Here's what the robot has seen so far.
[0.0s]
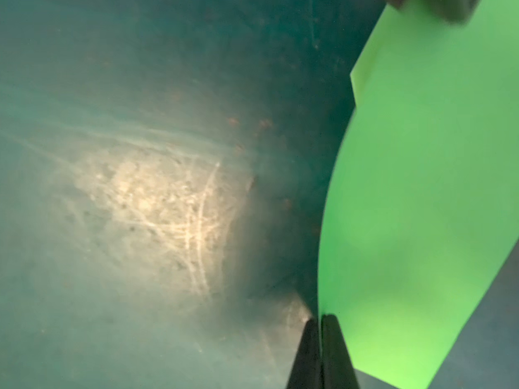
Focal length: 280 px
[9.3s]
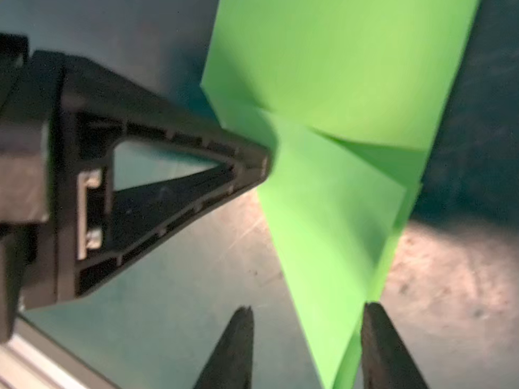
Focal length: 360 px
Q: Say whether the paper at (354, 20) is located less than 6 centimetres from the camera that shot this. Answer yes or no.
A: no
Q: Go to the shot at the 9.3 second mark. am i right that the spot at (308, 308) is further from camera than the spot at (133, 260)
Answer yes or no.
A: yes
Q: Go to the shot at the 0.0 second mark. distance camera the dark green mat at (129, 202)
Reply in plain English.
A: I'd estimate 12.0 centimetres.
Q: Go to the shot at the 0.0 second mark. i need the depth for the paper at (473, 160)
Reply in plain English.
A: I'd estimate 10.2 centimetres.
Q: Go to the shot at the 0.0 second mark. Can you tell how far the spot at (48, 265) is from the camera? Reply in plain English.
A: I'd estimate 12.8 centimetres.
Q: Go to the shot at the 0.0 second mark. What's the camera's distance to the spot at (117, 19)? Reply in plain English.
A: Roughly 10.7 centimetres from the viewpoint.
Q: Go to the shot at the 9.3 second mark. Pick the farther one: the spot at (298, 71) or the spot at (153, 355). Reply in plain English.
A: The spot at (153, 355) is farther.
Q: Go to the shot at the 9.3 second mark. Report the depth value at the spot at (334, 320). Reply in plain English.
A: Looks like 16.2 centimetres.
